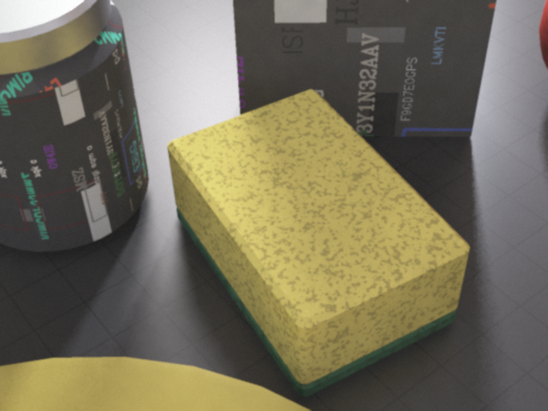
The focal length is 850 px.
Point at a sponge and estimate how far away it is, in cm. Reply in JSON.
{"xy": [316, 238], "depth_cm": 26.7}
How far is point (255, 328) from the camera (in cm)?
28.6
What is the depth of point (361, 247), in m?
0.264
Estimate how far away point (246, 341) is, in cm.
28.7
